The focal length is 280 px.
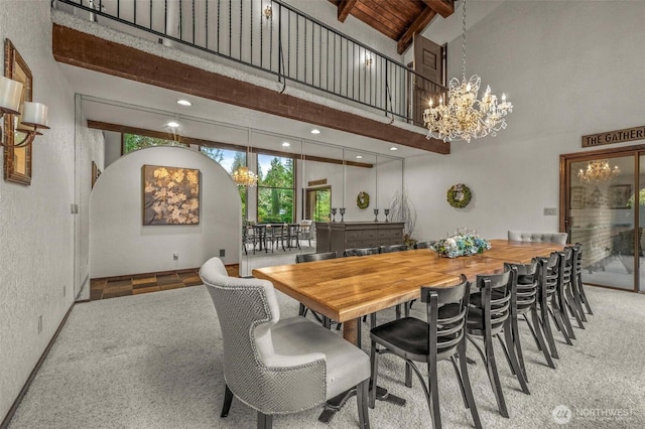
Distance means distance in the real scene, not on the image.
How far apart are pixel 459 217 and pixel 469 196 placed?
0.51 meters

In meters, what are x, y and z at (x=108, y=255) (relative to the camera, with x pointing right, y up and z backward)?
(-3.44, -0.66, -4.50)

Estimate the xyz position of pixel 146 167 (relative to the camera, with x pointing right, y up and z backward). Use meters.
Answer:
(-2.95, 0.79, -4.71)

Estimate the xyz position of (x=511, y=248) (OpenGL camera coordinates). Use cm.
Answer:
(235, -42, -349)

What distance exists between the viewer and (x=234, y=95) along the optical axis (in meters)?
3.45

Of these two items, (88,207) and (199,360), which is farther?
(88,207)

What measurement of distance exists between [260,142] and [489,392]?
4.66 m

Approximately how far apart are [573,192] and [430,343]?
16.9ft

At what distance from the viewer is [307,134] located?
16.9 ft

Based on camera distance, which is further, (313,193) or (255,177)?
(313,193)

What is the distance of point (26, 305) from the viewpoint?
6.18ft

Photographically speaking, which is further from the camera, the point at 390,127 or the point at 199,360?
the point at 390,127

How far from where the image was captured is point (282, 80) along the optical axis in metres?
5.23

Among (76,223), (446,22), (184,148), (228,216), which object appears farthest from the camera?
(446,22)

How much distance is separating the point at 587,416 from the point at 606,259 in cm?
419

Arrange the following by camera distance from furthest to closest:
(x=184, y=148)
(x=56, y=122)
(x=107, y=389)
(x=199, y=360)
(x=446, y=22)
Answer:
(x=446, y=22) → (x=184, y=148) → (x=56, y=122) → (x=199, y=360) → (x=107, y=389)

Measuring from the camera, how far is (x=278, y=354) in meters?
1.37

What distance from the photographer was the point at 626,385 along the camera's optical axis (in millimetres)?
1962

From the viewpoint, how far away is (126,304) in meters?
3.54

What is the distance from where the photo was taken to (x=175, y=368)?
2.15m

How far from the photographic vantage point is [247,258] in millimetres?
4926

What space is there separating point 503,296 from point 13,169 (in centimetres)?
330

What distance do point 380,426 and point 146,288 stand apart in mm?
3968
